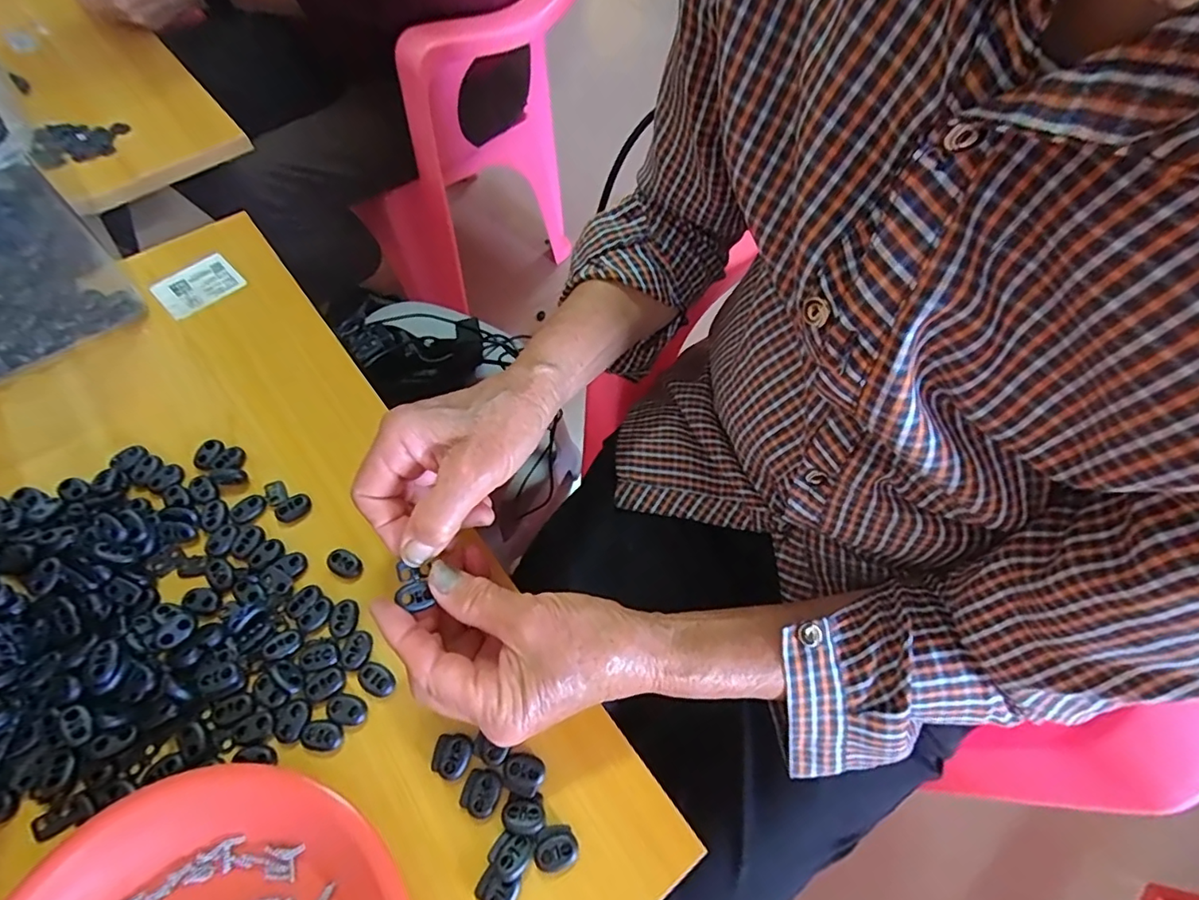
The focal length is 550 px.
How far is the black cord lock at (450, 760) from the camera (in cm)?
29.6
